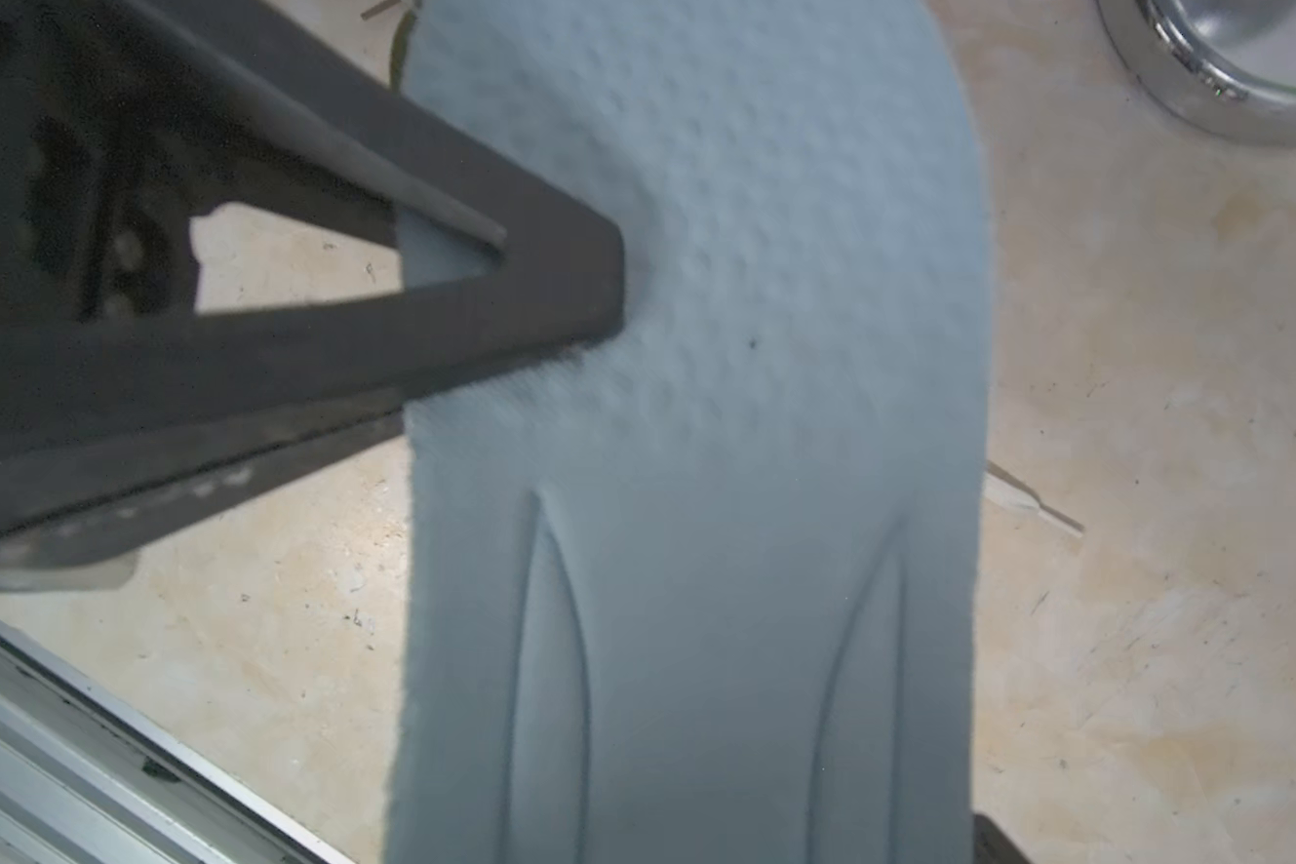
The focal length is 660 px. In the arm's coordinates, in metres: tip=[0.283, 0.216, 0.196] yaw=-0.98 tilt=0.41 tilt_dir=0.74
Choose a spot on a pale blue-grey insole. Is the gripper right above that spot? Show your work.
Pale blue-grey insole: at (701, 462)
Going straight down, the gripper lands at: (748, 547)
Error right in the picture ≈ -0.001 m
Error up in the picture ≈ 0.050 m
Picture right, in the arm's axes = (cos(yaw), sin(yaw)) = (cos(-0.98), sin(-0.98)) = (0.557, -0.830)
Picture up, in the arm's axes = (-sin(yaw), cos(yaw)) = (0.830, 0.557)
Move = error right * picture right + error up * picture up = -0.001 * (0.557, -0.830) + 0.050 * (0.830, 0.557) = (0.041, 0.029) m
Target = tip + move = (0.283, 0.216) + (0.041, 0.029) = (0.324, 0.245) m
Distance to move = sqrt(0.041^2 + 0.029^2) = 0.050 m
Lined up (within 0.02 m)? 0.050 >= 0.02, so no
